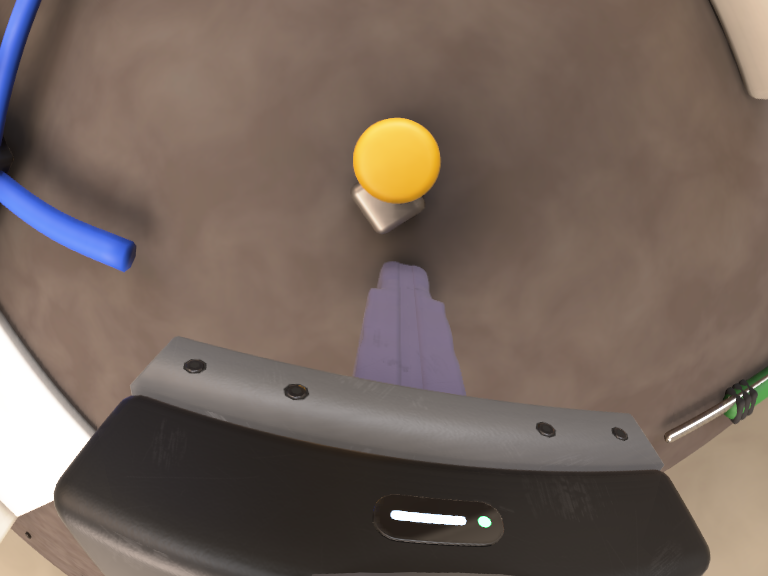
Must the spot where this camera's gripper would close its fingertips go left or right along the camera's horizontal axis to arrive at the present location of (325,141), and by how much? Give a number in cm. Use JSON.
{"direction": "left", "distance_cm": 3.4}

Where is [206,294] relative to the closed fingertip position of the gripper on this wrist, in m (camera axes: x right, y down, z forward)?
(-0.104, 0.004, 0.005)

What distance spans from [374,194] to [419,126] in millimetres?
30

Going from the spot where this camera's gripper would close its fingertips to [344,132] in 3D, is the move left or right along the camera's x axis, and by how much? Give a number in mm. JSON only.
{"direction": "left", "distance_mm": 25}

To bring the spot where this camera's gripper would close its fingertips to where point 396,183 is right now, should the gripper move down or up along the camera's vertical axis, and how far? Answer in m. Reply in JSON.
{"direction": "up", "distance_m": 0.037}

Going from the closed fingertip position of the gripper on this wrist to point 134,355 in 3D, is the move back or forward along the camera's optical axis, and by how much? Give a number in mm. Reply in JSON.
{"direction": "forward", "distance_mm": 25}

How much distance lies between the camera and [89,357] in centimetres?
21.5

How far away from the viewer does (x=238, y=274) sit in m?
0.19

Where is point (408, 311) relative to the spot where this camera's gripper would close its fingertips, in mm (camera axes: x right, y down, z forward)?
(1, 9, -51)

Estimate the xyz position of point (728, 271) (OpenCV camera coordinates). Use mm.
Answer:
(222, -11, 174)

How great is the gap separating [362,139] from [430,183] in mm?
29

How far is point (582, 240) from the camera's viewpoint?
6.79 inches

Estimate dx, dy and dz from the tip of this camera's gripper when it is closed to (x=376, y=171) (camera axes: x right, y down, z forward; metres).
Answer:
(-0.011, -0.041, -0.054)

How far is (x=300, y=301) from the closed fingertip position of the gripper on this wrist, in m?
0.05

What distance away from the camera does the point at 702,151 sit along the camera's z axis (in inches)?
5.83

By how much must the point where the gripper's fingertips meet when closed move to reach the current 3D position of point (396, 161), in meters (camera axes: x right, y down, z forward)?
(-0.003, -0.044, -0.056)

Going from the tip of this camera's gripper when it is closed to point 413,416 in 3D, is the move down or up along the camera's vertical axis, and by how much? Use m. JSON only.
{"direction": "down", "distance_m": 0.024}

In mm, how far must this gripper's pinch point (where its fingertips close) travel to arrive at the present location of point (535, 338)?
80

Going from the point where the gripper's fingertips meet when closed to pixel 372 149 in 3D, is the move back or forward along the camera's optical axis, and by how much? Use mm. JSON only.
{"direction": "back", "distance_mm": 57}

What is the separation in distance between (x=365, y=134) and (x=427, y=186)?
0.096 feet
